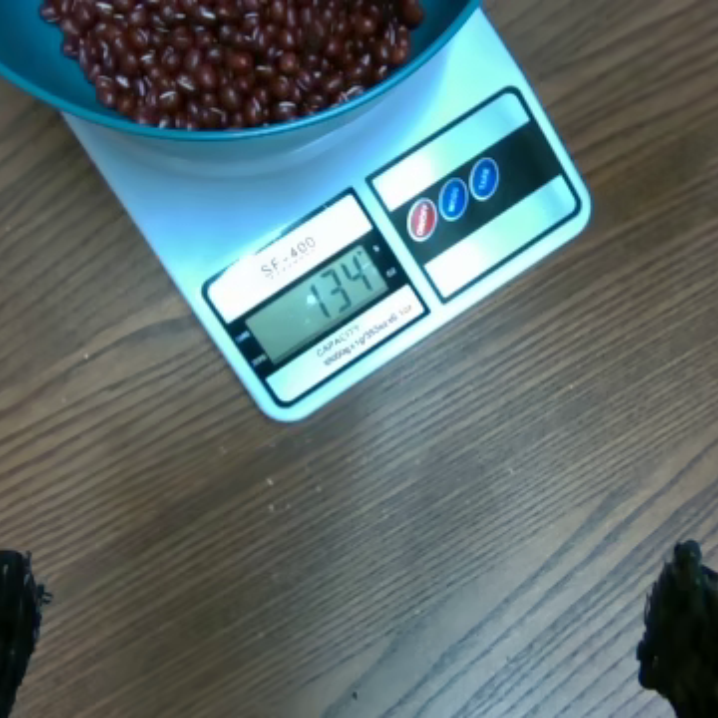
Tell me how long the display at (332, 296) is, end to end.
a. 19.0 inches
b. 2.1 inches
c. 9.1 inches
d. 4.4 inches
b
